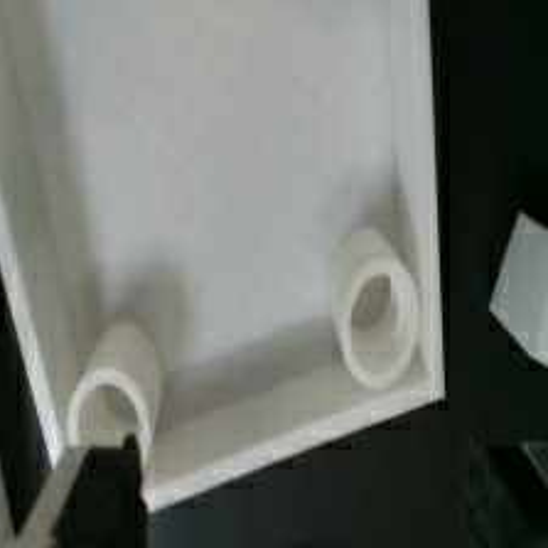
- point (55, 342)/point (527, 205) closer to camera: point (55, 342)
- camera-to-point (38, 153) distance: 16 cm
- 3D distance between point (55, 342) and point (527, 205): 21 cm
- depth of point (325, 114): 17 cm
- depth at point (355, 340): 18 cm
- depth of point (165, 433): 18 cm
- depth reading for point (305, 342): 18 cm
